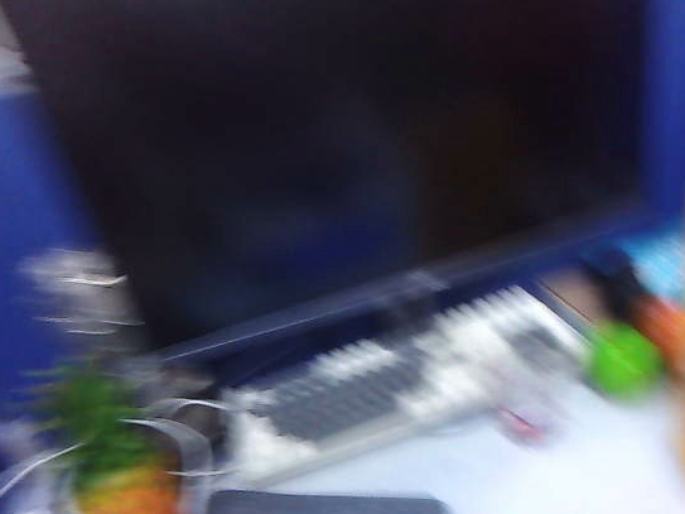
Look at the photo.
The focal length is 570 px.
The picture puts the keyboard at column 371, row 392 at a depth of 0.705 metres.
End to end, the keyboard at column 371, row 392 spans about 0.454 metres.
